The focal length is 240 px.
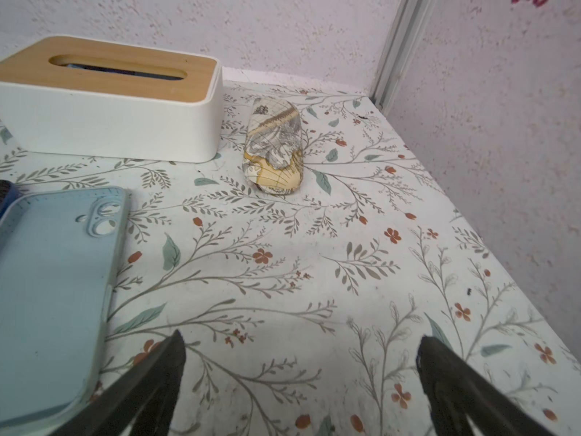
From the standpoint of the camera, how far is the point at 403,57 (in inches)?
17.42

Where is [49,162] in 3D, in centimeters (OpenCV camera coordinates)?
(-22.5, -4.8, 23.8)

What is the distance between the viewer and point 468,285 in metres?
0.21

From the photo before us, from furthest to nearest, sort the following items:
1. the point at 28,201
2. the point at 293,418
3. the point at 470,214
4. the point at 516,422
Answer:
the point at 470,214 → the point at 28,201 → the point at 293,418 → the point at 516,422

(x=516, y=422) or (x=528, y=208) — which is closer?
(x=516, y=422)

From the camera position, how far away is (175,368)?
0.09 m

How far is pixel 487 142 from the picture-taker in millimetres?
304

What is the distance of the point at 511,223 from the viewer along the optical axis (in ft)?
0.92

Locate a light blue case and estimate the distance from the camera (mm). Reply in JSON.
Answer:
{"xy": [32, 302], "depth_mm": 159}

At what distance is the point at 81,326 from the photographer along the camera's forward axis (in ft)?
0.51

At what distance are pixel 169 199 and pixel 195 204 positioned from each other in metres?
0.02

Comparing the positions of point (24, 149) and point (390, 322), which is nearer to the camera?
point (390, 322)

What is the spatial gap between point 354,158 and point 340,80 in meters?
0.26

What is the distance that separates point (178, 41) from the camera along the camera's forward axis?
1.344ft

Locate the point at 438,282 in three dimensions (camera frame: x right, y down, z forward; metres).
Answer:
(0.131, 0.053, 0.209)

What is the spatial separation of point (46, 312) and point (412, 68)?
0.56 m

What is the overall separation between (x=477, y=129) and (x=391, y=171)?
13.5cm

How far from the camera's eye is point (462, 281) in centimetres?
21.4
